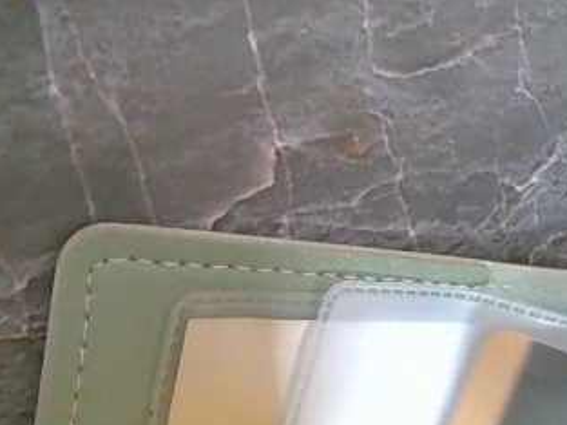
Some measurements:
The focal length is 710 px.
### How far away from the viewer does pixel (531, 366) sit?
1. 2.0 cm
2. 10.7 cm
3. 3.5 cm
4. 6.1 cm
2. 10.7 cm

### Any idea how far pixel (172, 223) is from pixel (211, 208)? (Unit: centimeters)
0.5 cm.

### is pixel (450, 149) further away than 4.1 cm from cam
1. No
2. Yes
2. Yes

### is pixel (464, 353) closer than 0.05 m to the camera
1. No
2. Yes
1. No

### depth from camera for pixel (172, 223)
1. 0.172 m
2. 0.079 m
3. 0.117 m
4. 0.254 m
2. 0.079 m

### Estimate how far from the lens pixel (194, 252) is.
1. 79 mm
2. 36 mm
1. 79 mm

